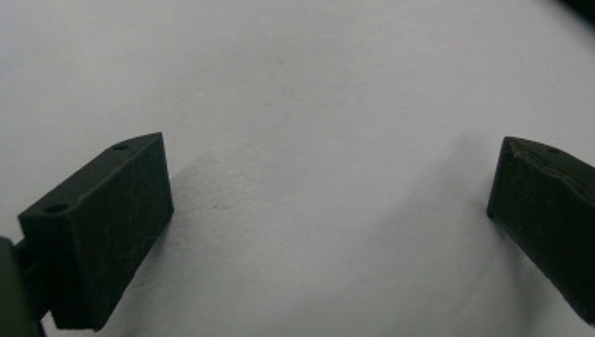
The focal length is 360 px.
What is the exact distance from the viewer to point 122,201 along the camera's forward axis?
0.236 ft

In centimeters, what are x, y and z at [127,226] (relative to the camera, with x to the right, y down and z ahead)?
(-3.4, 1.2, 7.3)

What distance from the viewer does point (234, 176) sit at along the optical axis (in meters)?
0.10

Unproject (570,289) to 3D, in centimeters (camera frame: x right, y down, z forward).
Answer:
(5.1, 2.3, 6.6)

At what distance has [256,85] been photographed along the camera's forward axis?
11.7cm

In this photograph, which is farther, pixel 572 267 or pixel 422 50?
pixel 422 50

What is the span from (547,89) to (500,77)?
16 mm

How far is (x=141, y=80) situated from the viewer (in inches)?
4.63

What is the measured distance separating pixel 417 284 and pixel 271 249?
38 mm

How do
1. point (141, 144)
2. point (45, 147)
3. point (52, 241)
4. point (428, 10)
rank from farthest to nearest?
1. point (428, 10)
2. point (45, 147)
3. point (141, 144)
4. point (52, 241)

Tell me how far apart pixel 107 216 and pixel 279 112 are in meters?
0.06

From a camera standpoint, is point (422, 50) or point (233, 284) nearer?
point (233, 284)

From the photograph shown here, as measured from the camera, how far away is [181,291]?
9.2cm

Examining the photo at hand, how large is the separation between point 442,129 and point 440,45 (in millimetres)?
34

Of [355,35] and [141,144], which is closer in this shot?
[141,144]

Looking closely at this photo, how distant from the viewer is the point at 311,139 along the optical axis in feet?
0.36

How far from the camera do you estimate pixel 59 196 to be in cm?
6.3

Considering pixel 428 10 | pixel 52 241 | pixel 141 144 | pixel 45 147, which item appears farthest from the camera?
pixel 428 10

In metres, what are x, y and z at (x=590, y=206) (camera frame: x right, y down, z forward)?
(0.050, 0.006, 0.060)

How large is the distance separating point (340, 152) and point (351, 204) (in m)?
0.02

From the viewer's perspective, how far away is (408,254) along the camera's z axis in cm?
9.5

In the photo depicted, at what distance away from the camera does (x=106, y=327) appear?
8.9cm

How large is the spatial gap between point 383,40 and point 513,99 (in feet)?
0.15
